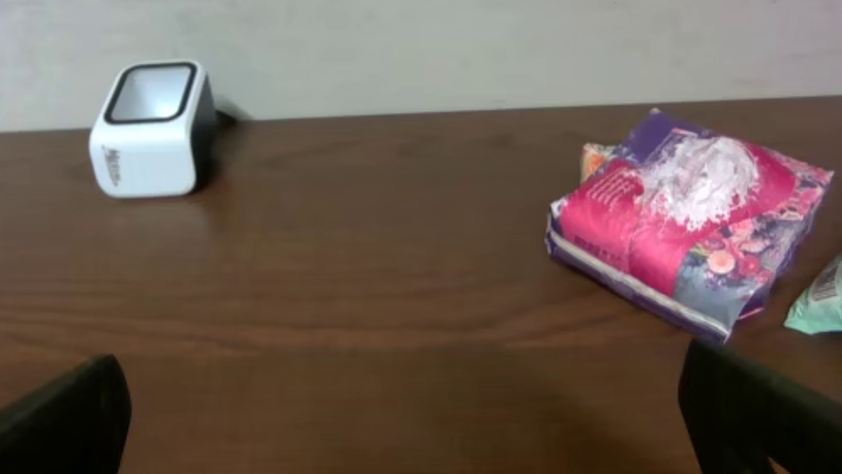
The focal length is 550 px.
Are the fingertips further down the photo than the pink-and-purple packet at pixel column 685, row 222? yes
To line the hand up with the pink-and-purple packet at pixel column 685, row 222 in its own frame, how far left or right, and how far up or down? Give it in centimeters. 16.6 cm to the right, 7.1 cm down
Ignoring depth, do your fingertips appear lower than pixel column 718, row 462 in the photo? no
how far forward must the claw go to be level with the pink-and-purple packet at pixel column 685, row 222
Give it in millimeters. 206 mm
